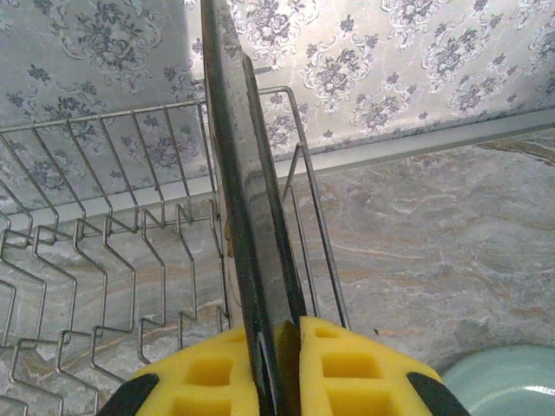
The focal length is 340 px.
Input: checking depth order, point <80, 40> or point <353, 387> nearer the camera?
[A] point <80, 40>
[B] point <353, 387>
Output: B
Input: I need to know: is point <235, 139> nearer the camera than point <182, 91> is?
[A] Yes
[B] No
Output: A
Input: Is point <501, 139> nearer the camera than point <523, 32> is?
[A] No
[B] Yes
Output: A
